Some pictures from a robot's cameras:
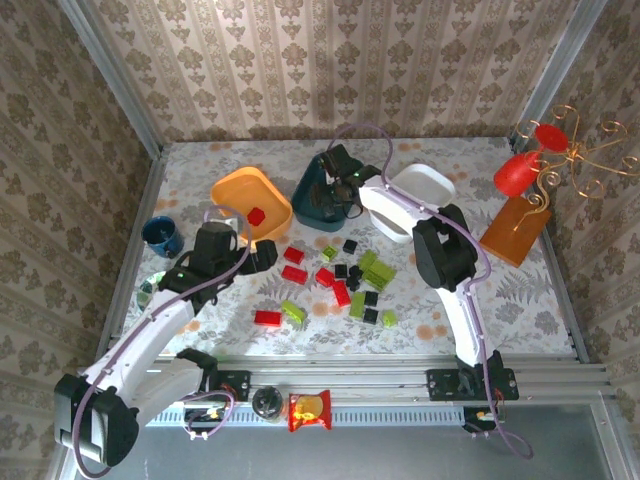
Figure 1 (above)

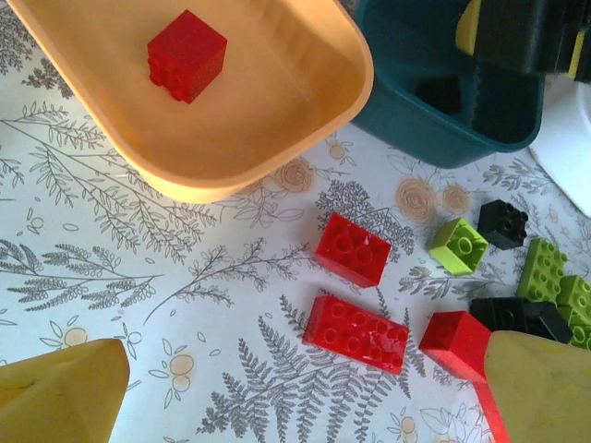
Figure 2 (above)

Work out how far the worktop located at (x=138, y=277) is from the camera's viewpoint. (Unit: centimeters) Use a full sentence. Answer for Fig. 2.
In camera coordinates, the worktop located at (x=138, y=277) has a depth of 21.0 cm.
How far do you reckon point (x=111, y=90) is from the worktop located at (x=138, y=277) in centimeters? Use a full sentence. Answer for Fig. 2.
The actual distance between point (x=111, y=90) and the worktop located at (x=138, y=277) is close to 12.1 cm.
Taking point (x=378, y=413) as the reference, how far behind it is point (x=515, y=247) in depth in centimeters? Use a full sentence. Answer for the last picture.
Relative to the camera, point (x=515, y=247) is deeper than point (x=378, y=413) by 8.3 cm.
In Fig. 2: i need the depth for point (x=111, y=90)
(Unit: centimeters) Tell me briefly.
The scene depth at point (x=111, y=90) is 22.9 cm.
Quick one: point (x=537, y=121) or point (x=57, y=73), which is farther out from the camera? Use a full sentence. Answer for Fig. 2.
Out of point (x=57, y=73) and point (x=537, y=121), the one further from the camera is point (x=537, y=121).
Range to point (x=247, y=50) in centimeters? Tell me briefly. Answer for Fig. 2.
The distance between the lens and point (x=247, y=50) is 27.2 cm.
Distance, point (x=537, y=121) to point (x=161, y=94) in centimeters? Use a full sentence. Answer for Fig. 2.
Measured point to point, point (x=537, y=121) and point (x=161, y=94) are 27.5 cm apart.
